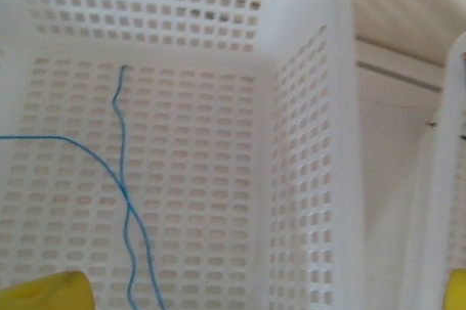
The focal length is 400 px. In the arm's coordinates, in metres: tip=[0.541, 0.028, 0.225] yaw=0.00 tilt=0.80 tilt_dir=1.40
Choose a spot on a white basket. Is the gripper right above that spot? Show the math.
White basket: at (227, 21)
Spot straight below the gripper: (221, 287)
Offset right in the image ≈ -0.002 m
Offset up in the image ≈ 0.183 m
Image right, in the arm's axes = (cos(yaw), sin(yaw)) = (cos(0.00), sin(0.00)) = (1.000, 0.000)
Image up, in the arm's axes = (-sin(yaw), cos(yaw)) = (0.000, 1.000)
Move = offset right × image right + offset up × image up = -0.002 × (1.000, 0.000) + 0.183 × (0.000, 1.000) = (-0.002, 0.183) m
Target = tip + move = (0.541, 0.028) + (-0.002, 0.183) = (0.539, 0.211) m
Distance to move = √((-0.002)² + 0.183²) = 0.183 m
Lined up (within 0.02 m)? 0.183 ≥ 0.02, so no
